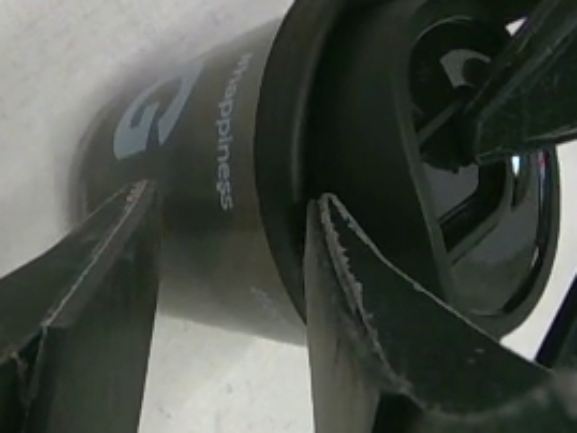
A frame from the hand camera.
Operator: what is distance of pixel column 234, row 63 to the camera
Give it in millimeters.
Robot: That's 172 millimeters.
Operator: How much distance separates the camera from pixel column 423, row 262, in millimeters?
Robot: Depth: 150 millimeters.
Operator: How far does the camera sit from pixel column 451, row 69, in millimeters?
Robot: Roughly 169 millimeters.
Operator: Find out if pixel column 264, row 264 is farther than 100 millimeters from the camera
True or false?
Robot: true
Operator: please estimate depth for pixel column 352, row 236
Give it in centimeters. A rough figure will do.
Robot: 12 centimeters, roughly.
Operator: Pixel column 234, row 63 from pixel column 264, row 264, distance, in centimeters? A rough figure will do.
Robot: Straight line: 4 centimeters.
